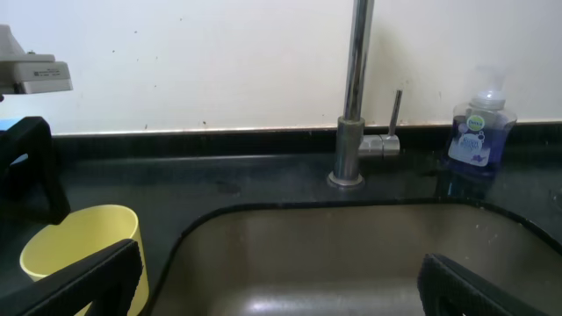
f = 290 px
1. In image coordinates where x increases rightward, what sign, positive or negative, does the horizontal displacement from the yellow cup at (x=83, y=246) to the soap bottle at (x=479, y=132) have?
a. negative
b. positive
b. positive
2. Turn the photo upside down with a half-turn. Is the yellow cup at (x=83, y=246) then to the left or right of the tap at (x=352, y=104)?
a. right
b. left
a. right
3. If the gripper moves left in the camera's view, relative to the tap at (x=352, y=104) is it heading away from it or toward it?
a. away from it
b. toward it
a. away from it
